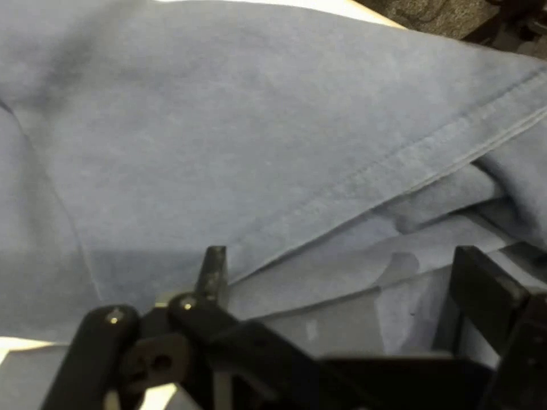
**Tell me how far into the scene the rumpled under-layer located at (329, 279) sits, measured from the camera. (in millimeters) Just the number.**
207

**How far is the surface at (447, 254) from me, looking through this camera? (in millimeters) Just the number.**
212

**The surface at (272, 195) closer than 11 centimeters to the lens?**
nope

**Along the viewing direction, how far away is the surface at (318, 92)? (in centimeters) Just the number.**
20.4

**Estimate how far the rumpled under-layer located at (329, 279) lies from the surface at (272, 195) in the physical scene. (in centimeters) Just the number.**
5.0

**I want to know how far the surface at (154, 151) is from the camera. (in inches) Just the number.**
7.7

